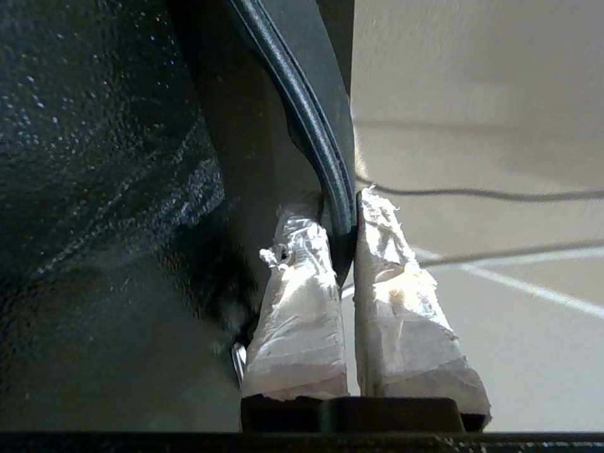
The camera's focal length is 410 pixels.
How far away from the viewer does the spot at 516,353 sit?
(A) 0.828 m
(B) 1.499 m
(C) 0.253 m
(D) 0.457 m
D
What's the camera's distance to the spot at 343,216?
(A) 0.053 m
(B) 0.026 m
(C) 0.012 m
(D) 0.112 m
D
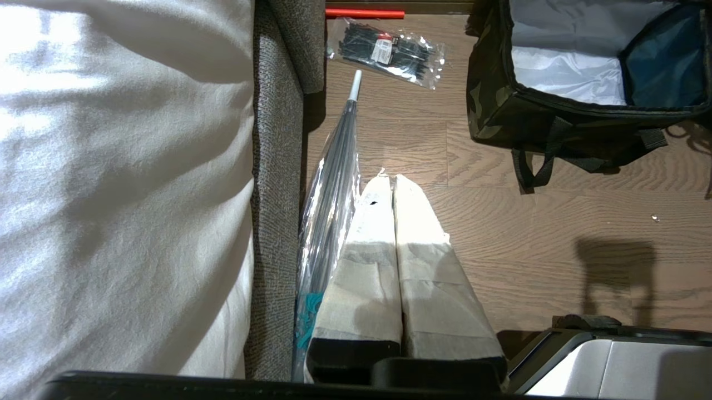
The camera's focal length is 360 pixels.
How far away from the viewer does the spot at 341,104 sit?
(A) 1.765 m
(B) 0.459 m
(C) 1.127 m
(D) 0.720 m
D
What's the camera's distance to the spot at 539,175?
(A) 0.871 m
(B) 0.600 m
B
